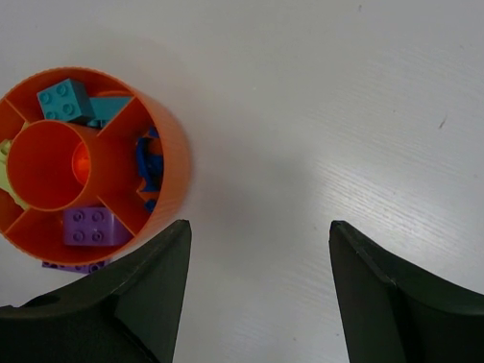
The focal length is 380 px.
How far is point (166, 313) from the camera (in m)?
0.111
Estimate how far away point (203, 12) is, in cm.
36.6
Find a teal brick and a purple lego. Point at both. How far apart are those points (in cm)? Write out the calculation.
Teal brick: at (63, 102), depth ≈ 28.8 cm
Purple lego: at (87, 226), depth ≈ 29.2 cm
Offset in the image plane ≈ 9.7 cm
Depth offset = 29.2 - 28.8 = 0.4 cm
Distance = √(offset in the image plane² + depth offset²) = √(9.7² + 0.4²) = 9.7 cm
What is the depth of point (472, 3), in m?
0.347
